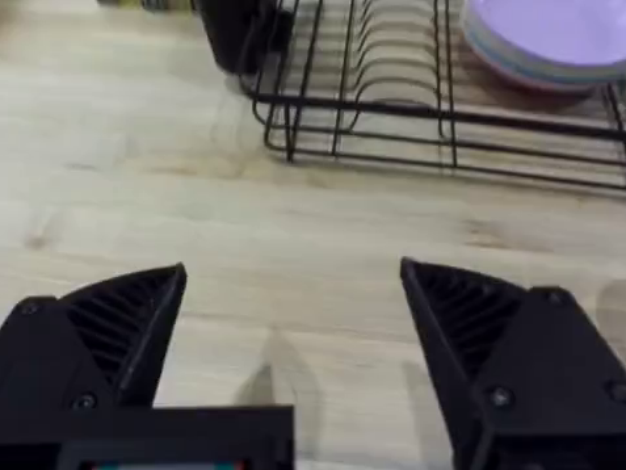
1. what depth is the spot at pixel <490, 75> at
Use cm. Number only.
52.6
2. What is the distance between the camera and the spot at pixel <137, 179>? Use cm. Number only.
43.9
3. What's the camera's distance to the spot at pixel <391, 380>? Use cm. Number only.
35.9
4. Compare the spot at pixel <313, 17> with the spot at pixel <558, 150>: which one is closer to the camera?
spot at pixel <558, 150>
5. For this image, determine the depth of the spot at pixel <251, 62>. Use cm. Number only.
45.0
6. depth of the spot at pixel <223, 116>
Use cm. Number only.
48.2
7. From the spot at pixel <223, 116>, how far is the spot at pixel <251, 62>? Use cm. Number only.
6.3
